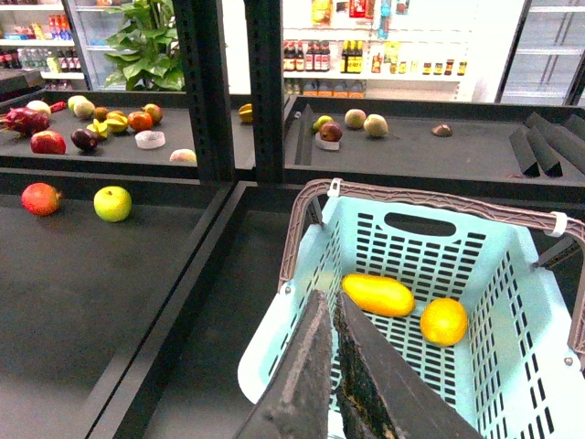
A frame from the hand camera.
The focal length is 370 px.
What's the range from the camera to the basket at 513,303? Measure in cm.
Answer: Around 44.6 cm
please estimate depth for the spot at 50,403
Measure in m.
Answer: Around 0.484 m
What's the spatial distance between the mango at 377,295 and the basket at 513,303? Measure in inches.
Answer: Around 7.8 in
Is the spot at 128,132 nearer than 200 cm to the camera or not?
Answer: Yes
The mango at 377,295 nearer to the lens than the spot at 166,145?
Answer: Yes
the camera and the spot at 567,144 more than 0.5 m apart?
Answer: Yes
